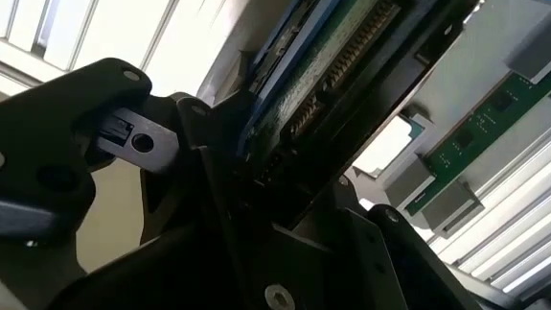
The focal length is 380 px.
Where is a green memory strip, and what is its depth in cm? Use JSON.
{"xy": [516, 96], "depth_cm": 21.7}
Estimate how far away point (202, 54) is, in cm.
23.9
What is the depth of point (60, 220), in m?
0.067
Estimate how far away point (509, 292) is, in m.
0.336
